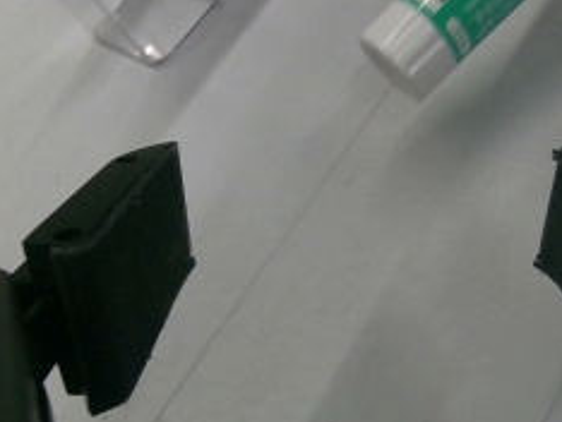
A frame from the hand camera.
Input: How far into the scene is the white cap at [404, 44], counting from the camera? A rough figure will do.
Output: Approximately 5 inches
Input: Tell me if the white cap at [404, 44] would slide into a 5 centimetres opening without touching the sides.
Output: Yes
